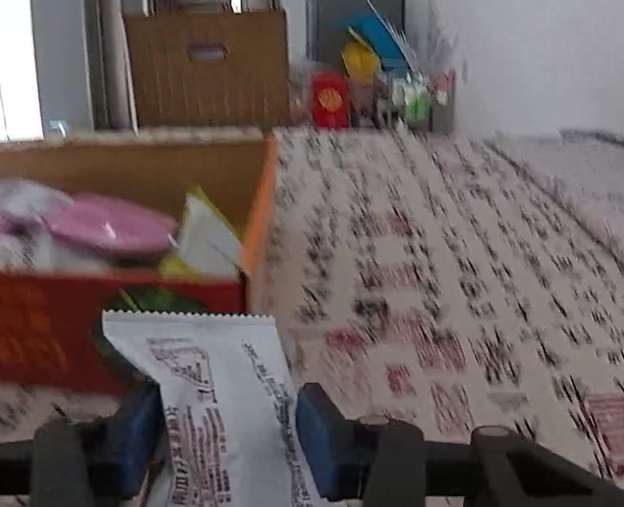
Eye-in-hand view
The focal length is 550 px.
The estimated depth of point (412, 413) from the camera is 246 millimeters.
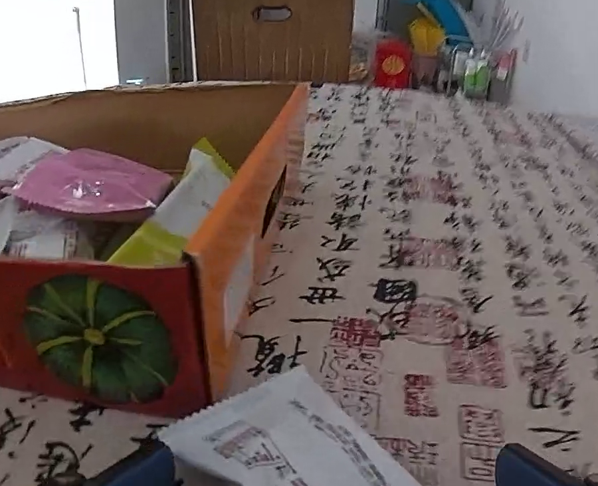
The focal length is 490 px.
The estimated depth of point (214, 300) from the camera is 157 millimeters.
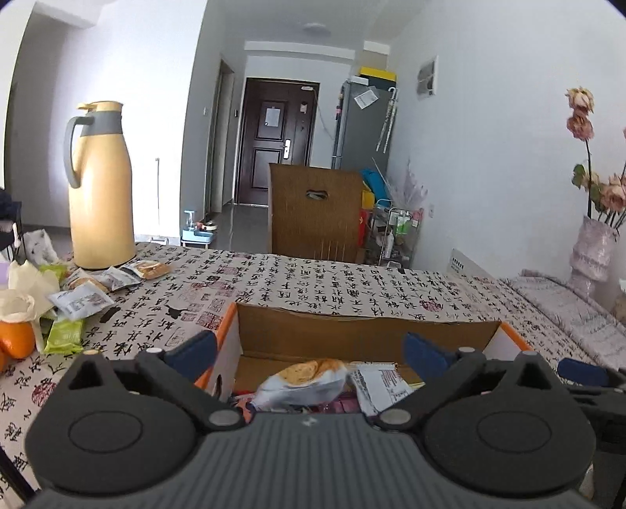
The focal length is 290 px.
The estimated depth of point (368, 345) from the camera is 312 millimeters.
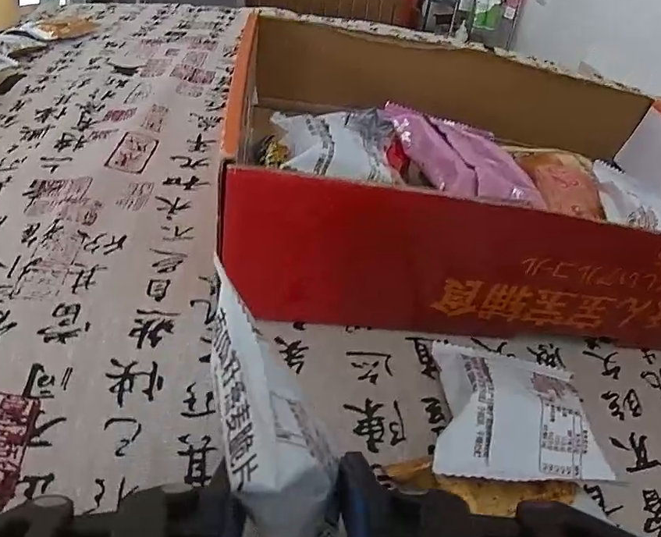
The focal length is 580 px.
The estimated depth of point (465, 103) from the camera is 417 millimeters.
